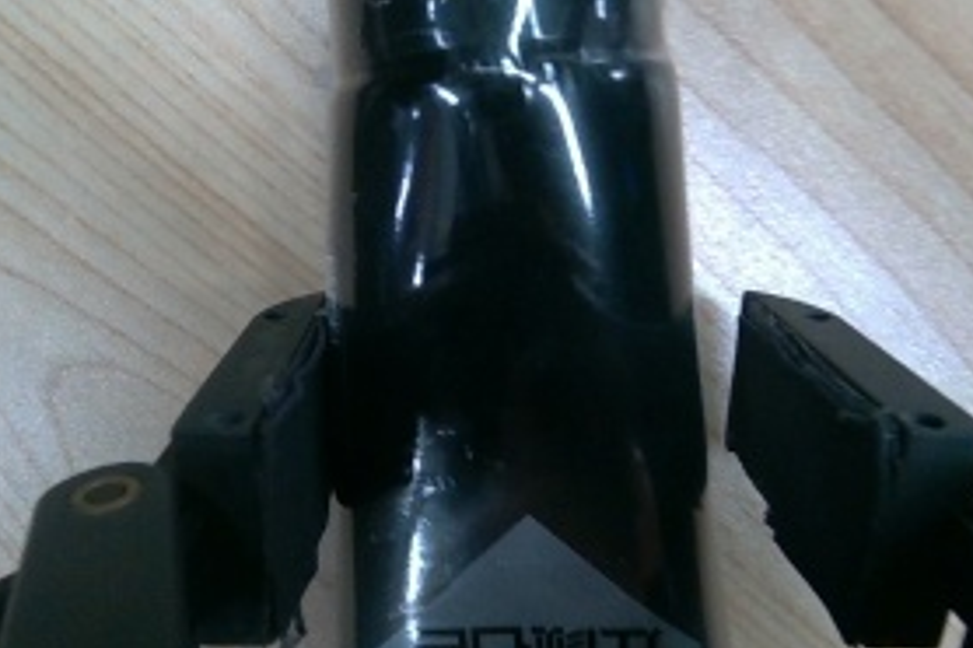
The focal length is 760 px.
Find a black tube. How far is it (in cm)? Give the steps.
Pixel: (519, 418)
Opposite edges: (333, 314), (690, 295)
Size in pixels = √((690 − 333)² + (314 − 295)²) = 358 px
True size ≈ 3.6 cm
Distance from the camera = focal length × true size / size in pixels = 760 × 3.6 / 358 = 7.6 cm
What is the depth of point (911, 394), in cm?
7.0
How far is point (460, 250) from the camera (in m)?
0.071
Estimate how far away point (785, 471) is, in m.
0.082
